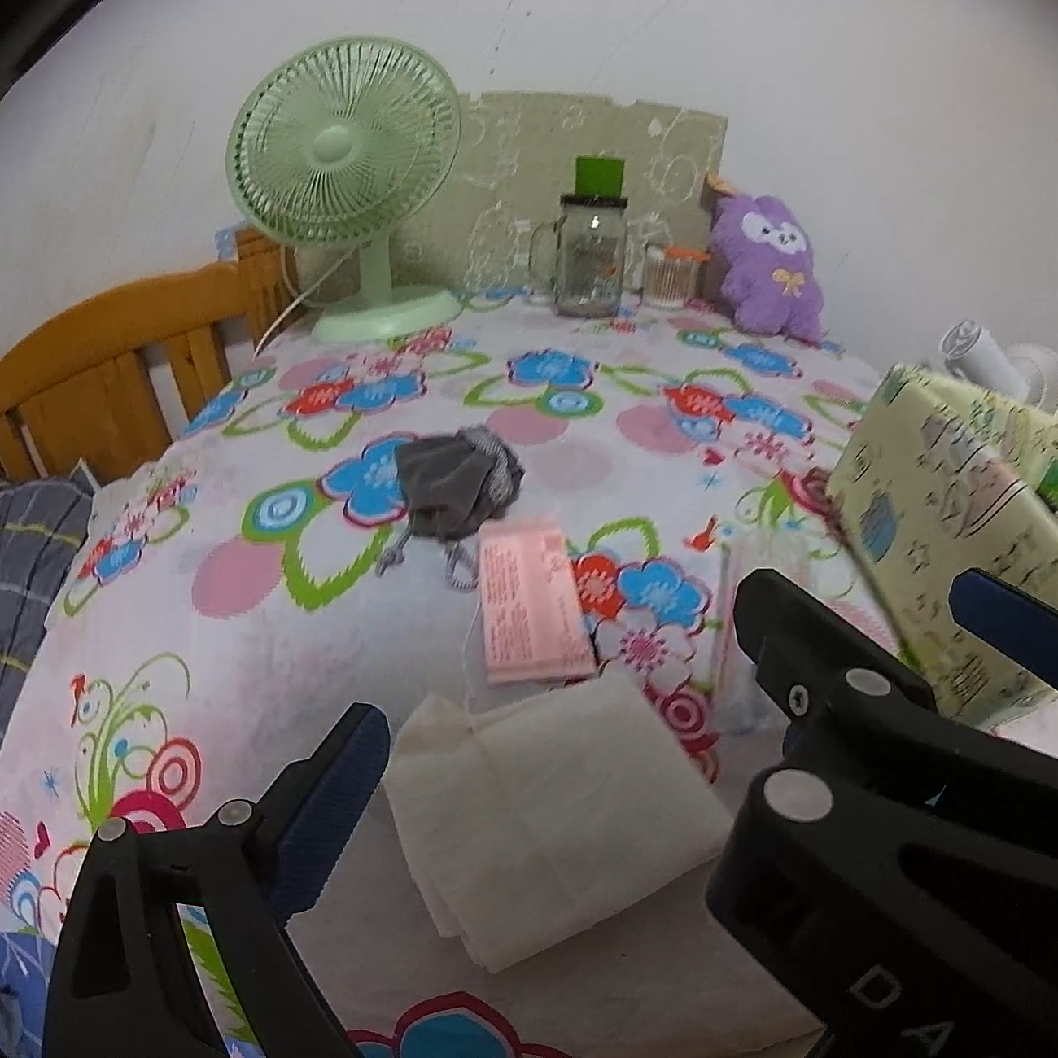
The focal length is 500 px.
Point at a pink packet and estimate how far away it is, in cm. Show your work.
Location: (530, 603)
Endpoints: (480, 607), (577, 596)
Size in pixels = √((577 - 480)² + (607 - 596)²) = 98 px
Physical size ≈ 3.8 cm
Distance from the camera = focal length × physical size / size in pixels = 500 × 3.8 / 98 = 19.4 cm
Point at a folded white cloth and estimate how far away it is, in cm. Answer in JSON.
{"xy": [554, 815], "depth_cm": 13.1}
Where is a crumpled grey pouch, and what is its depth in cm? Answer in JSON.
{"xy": [456, 481], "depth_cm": 21.5}
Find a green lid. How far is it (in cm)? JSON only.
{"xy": [600, 177], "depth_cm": 39.3}
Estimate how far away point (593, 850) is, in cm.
12.5
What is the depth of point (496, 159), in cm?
45.3
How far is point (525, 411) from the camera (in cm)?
32.6
